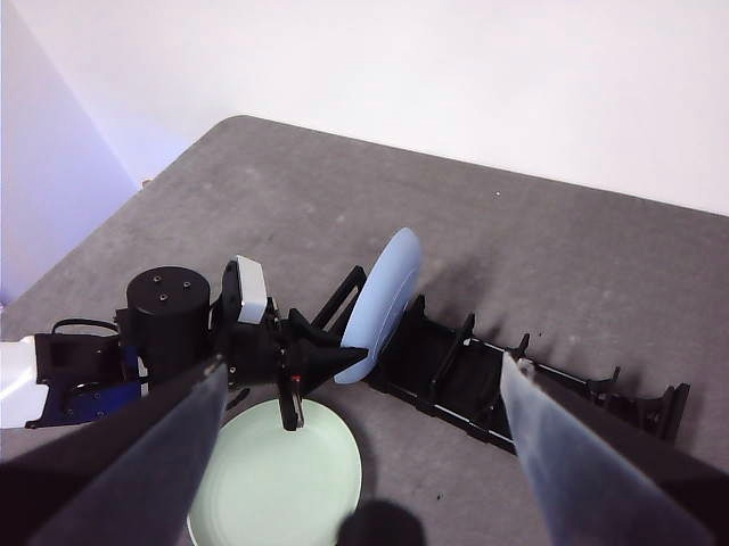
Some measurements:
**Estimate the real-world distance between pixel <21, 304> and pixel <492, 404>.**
0.777 m

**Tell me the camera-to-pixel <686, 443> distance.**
0.547 m

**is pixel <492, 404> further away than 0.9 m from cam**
no

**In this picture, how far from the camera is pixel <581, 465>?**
0.097 m

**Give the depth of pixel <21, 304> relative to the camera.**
0.856 m

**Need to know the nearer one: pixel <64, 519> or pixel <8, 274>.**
pixel <64, 519>

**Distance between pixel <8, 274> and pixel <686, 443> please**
1.550 m

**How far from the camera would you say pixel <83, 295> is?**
0.845 m

